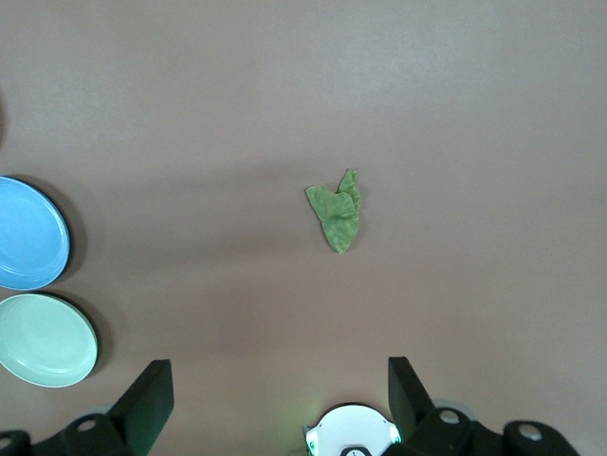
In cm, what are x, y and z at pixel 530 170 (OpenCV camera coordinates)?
(34.4, -9.0, 55.7)

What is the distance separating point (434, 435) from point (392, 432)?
69.1 centimetres

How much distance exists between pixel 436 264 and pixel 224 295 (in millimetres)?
367

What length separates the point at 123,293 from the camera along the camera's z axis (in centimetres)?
65.1

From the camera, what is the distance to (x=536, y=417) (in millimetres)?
699

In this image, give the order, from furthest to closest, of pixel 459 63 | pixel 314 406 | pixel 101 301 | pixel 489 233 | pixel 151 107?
pixel 314 406
pixel 101 301
pixel 489 233
pixel 151 107
pixel 459 63

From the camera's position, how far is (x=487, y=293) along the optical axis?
2.044 feet

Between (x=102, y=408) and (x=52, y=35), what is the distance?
0.677 metres

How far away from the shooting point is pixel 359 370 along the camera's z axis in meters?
0.681

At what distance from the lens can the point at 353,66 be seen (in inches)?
20.61

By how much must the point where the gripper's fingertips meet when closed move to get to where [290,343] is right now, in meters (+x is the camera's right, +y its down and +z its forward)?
(-0.017, 0.148, 0.505)

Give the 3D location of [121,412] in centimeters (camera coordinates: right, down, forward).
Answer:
(-5.7, 5.7, 11.3)

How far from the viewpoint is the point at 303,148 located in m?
0.562

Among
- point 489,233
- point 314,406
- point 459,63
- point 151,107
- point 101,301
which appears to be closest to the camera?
point 459,63

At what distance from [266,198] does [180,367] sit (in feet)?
1.226

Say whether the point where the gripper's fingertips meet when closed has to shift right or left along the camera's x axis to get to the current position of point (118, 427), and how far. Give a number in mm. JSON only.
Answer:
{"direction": "left", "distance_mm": 46}

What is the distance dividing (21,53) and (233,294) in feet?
1.591

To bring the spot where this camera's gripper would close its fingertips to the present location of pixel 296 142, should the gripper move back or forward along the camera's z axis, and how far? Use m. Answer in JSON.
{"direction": "forward", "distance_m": 0.396}

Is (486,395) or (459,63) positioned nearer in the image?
(459,63)

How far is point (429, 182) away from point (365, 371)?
1.195 feet

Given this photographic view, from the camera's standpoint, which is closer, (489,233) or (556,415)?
(489,233)

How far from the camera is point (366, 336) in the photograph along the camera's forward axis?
65.9 centimetres

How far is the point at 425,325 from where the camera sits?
0.647 m

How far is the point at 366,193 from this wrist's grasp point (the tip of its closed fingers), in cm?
44.5

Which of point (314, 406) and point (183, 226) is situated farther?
point (314, 406)

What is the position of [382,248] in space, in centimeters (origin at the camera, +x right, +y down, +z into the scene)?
(12.7, 3.1, 60.6)

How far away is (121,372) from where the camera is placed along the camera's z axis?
70.5 cm
